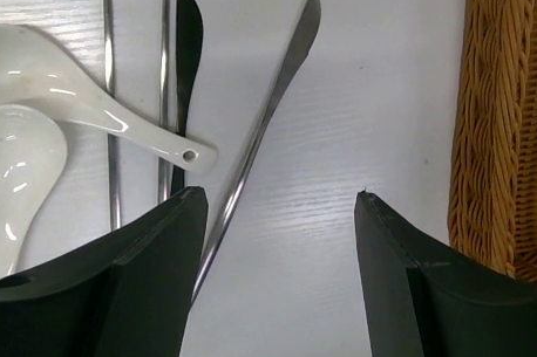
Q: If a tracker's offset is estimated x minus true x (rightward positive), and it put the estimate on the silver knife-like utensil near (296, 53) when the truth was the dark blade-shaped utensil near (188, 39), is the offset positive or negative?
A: positive
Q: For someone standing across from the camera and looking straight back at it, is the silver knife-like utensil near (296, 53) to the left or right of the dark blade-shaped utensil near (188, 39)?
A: left
